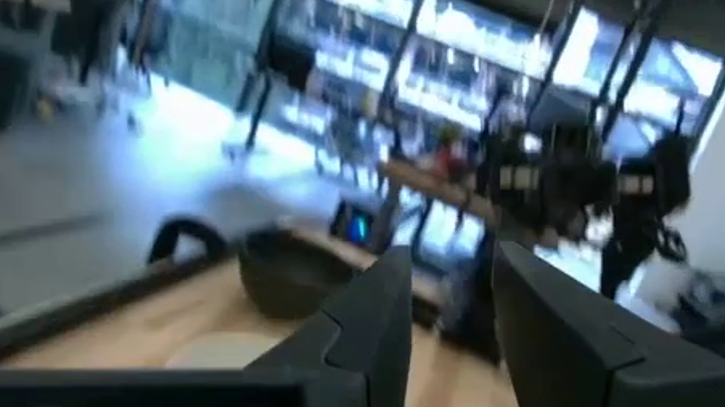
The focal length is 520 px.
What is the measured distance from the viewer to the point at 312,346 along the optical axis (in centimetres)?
6.6

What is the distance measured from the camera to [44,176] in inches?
119.29

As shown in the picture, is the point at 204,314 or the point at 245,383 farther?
the point at 204,314

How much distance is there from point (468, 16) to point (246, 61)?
2.19 meters

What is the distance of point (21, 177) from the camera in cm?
293.0

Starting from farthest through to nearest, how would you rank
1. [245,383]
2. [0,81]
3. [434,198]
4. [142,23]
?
[142,23] > [0,81] > [434,198] > [245,383]

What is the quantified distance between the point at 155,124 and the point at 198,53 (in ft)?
2.85

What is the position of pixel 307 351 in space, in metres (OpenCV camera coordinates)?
(-0.006, 0.018, 0.065)

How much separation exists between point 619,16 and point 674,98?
85.6 cm

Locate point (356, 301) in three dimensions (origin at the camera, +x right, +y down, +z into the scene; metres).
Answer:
(-0.001, 0.014, 0.079)

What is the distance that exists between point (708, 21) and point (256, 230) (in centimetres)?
469.8

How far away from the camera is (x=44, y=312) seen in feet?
1.65

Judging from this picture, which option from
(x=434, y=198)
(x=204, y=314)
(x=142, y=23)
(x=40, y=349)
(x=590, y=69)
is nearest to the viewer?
(x=40, y=349)

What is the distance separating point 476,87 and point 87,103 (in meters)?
3.34

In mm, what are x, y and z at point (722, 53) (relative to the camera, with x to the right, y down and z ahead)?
(3014, -1248, 4046)

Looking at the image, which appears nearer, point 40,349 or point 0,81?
point 40,349

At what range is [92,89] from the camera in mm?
4745

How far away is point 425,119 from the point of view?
462.7 centimetres

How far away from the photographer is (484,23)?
4.37 metres

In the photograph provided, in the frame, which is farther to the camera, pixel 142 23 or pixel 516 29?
pixel 142 23

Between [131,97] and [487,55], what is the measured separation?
11.302 ft

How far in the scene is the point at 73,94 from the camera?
4445 mm

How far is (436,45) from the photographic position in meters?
4.51
